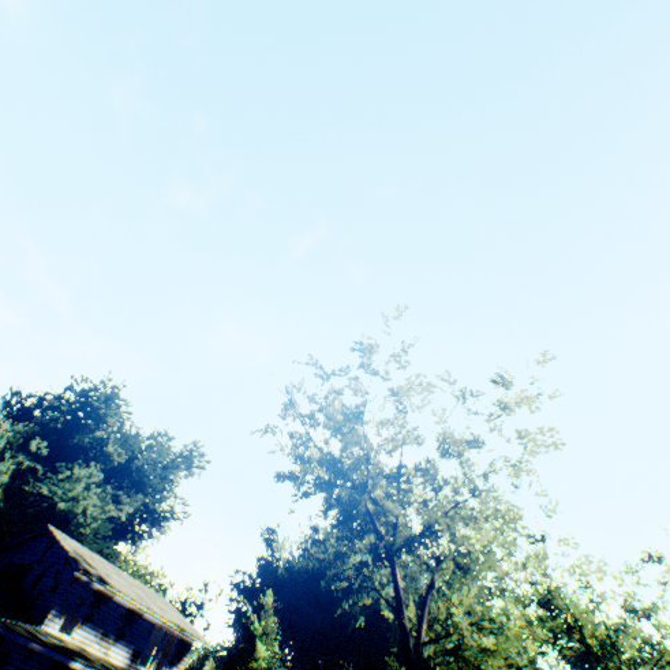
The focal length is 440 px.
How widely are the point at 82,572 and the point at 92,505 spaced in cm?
1718

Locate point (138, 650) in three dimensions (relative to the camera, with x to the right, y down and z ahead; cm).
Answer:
(-1155, 1854, 2391)

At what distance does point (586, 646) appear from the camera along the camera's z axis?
4085cm

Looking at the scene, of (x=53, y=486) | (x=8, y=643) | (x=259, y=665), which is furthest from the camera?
(x=259, y=665)

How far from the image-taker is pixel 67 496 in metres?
33.9

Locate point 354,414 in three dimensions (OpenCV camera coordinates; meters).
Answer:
(0.87, 4.16, 22.39)

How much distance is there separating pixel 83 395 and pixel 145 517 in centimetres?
1545

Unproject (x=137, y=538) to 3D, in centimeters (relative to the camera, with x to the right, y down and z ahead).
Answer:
(-2105, 2169, 4370)

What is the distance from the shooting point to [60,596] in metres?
21.1

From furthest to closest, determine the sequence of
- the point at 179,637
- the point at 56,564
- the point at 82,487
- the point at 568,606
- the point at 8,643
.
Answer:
the point at 568,606
the point at 82,487
the point at 179,637
the point at 56,564
the point at 8,643

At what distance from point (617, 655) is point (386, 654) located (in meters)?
34.3

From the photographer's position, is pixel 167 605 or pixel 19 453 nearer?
pixel 167 605

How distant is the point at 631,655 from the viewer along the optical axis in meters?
38.7

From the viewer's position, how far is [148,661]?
2743cm

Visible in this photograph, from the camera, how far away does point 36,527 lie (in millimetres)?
37835

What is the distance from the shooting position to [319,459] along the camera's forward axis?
25.6 metres

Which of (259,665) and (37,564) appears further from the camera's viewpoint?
(259,665)

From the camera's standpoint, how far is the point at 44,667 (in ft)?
64.7

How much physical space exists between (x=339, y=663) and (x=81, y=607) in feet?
160

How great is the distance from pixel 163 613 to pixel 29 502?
71.1 ft

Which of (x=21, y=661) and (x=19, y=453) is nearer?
(x=21, y=661)

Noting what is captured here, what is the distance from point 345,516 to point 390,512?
4475 millimetres

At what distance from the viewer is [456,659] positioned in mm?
21022
